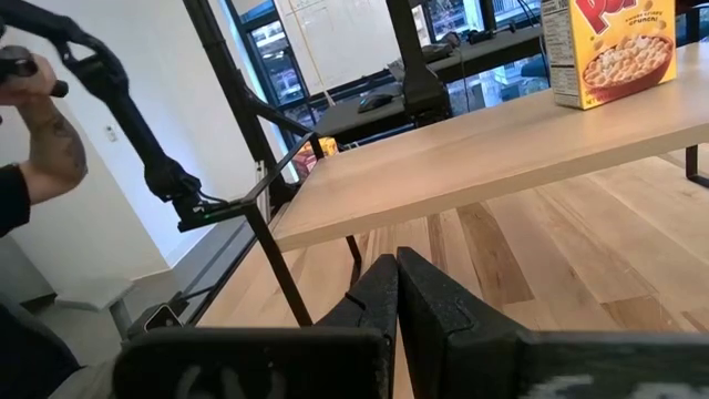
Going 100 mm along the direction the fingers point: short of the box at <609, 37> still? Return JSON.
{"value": true}
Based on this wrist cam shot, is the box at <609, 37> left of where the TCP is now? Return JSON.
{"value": false}
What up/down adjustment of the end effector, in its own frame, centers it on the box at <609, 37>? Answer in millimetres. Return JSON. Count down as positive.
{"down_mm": -75}
